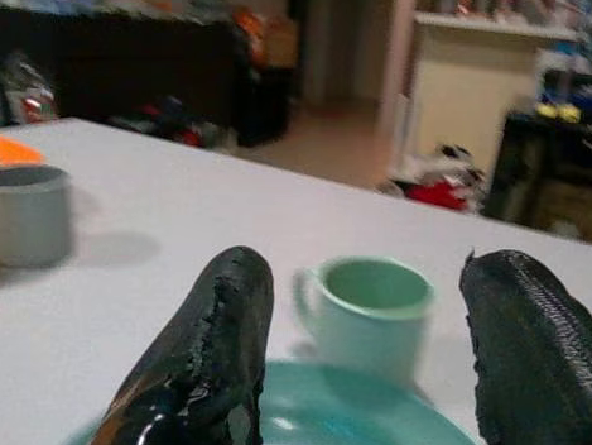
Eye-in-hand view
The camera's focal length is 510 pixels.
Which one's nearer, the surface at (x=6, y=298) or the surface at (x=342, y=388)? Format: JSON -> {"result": "surface at (x=342, y=388)"}
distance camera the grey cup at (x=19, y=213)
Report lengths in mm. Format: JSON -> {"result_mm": 497}
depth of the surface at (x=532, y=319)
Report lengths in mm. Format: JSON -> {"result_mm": 71}
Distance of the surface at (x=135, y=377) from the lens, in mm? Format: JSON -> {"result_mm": 64}
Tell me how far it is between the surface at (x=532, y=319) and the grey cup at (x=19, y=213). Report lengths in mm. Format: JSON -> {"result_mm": 517}
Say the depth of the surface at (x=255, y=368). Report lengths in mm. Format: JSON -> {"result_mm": 77}
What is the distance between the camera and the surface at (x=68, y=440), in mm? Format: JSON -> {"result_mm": 329}
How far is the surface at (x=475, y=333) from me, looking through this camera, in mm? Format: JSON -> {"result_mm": 91}
